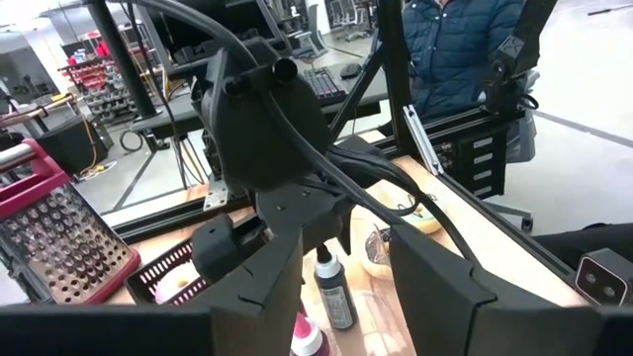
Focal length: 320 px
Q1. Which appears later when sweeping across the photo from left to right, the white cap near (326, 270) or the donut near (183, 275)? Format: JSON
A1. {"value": "the white cap"}

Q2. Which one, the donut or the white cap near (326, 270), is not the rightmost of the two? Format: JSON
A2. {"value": "the donut"}

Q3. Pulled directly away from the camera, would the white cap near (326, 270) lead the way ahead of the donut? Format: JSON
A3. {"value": "no"}

